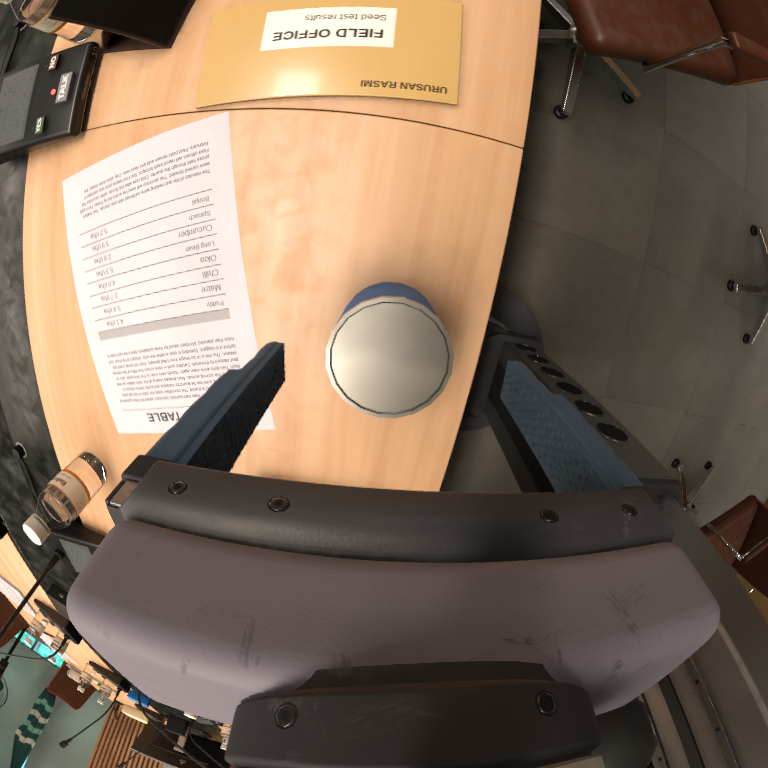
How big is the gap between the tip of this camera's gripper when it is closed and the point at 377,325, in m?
0.032

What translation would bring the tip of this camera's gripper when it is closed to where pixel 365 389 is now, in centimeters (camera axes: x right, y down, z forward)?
(-1.9, 1.1, 2.9)

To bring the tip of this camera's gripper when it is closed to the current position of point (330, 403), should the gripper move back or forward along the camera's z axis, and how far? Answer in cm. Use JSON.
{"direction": "forward", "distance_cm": 12.3}

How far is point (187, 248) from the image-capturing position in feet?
0.896

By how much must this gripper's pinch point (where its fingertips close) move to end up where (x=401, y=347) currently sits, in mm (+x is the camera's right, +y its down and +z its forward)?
(4, -15, 18)

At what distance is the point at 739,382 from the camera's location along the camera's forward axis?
44.04 inches

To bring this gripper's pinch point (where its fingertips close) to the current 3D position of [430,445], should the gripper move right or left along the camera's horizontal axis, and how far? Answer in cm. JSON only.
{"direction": "right", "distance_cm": 3.8}

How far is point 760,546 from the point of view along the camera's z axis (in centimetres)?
70.2

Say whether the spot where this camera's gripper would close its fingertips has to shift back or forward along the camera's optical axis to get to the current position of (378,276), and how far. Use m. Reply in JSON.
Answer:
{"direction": "forward", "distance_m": 0.078}

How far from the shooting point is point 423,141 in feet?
0.790

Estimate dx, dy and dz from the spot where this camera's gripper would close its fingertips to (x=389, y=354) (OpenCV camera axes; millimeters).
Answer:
(-3, -11, 20)

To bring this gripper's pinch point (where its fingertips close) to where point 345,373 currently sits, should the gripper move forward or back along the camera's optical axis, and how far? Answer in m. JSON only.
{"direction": "forward", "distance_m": 0.025}

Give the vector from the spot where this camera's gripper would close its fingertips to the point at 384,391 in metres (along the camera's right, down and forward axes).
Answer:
(-0.007, 0.013, 0.030)

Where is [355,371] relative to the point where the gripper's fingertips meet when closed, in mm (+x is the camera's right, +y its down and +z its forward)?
(-25, 0, 24)

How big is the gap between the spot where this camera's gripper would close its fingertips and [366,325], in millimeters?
35

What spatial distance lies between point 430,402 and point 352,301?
90mm

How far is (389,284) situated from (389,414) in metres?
0.099

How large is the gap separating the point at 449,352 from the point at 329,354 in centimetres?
7.5

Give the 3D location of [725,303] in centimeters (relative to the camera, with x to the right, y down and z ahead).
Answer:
(137.4, -32.4, 98.6)

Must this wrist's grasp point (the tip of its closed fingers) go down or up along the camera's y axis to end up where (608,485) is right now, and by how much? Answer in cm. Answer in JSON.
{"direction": "down", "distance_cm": 4.1}
